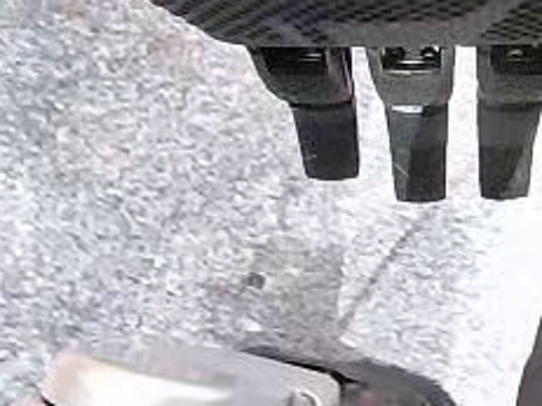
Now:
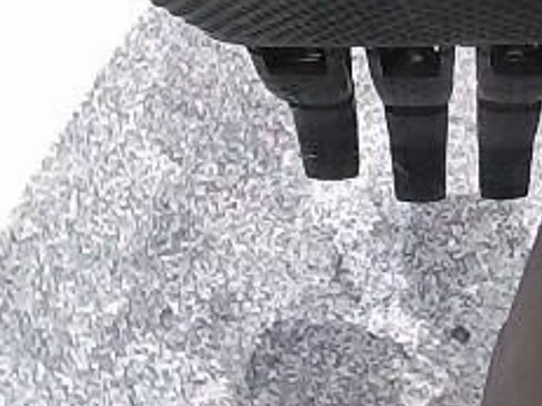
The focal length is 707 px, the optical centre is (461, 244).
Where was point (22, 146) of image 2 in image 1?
out of view
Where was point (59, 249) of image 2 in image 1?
out of view
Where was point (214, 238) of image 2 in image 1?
out of view
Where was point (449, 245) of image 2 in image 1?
[232, 200]
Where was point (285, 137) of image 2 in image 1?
[59, 117]
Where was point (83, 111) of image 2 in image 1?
out of view
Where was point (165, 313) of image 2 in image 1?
out of view
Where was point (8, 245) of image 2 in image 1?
out of view
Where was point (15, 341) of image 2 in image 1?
out of view
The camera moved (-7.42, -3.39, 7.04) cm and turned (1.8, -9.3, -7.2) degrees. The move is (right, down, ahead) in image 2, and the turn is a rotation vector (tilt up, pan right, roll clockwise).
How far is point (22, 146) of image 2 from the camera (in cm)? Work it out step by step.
In image 1: out of view, so can't triangulate
Estimated depth ≈ 53.0 cm
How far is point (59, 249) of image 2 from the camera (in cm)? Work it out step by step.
In image 1: out of view, so can't triangulate
Estimated depth ≈ 51.9 cm
